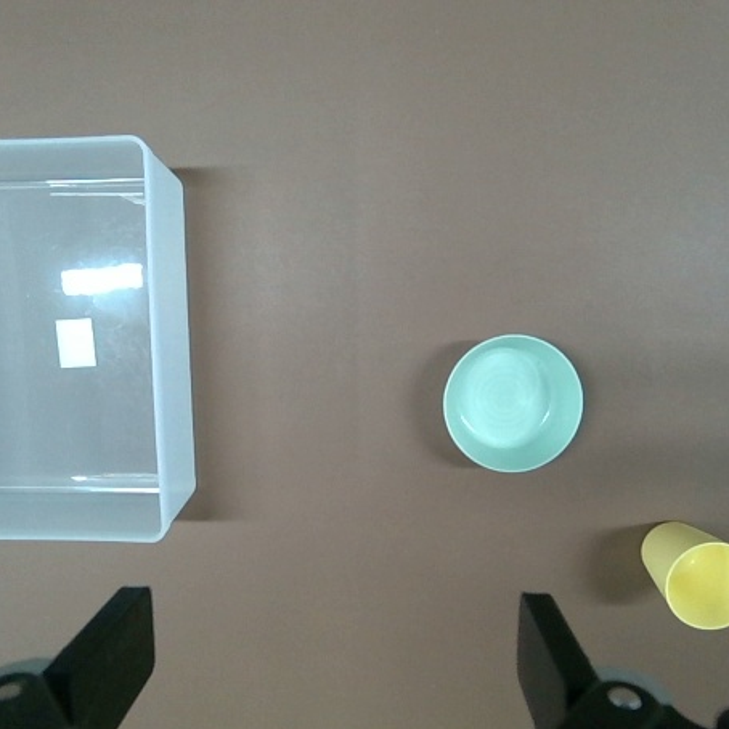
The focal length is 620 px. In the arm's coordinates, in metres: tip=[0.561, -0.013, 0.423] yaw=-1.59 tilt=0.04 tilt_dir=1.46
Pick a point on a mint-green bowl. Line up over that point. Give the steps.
Mint-green bowl: at (511, 400)
Where the gripper would land: (385, 420)
Gap right in the picture ≈ 0.118 m
Gap up in the picture ≈ 0.017 m
Picture right, in the arm's axes = (cos(yaw), sin(yaw)) = (cos(-1.59), sin(-1.59)) = (-0.019, -1.000)
Picture up, in the arm's axes = (-sin(yaw), cos(yaw)) = (1.000, -0.019)
Move = gap right * picture right + gap up * picture up = 0.118 * (-0.019, -1.000) + 0.017 * (1.000, -0.019) = (0.015, -0.118) m
Goal = tip + move = (0.561, -0.013) + (0.015, -0.118) = (0.576, -0.131) m
Length of the move = sqrt(0.015^2 + (-0.118)^2) = 0.119 m
Already lined up (within 0.02 m)? 0.119 >= 0.02, so no
